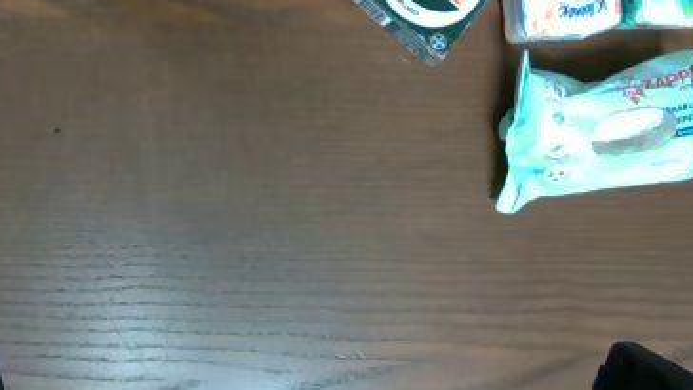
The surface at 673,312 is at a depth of 37.8 cm.
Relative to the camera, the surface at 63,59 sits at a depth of 28.3 cm.
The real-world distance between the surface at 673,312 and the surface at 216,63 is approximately 29.7 cm.
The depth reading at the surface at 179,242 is 30.6 cm.
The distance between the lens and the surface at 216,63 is 30.0 cm.
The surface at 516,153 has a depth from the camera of 31.5 cm.
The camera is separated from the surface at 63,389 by 30.1 cm.
